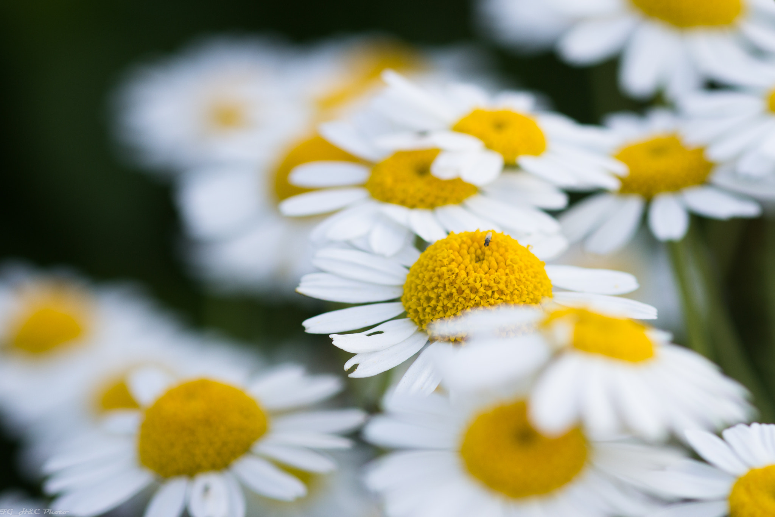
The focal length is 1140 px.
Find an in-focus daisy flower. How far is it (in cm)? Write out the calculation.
Pixel: (439, 296)
Edge pixels: (306, 321), (628, 274)
Span in the image = sqrt((628 - 306)^2 + (321 - 274)^2) = 325 px
Actual span: about 1.9 cm
Distance = focal length * actual span / span in the image = 1140 * 1.9 / 325 = 6.7 cm
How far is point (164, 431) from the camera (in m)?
0.073
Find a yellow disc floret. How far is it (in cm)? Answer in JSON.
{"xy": [472, 276], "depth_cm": 6.7}
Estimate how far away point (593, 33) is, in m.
0.095
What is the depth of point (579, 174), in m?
0.076
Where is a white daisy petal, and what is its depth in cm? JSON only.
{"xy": [352, 318], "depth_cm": 6.9}
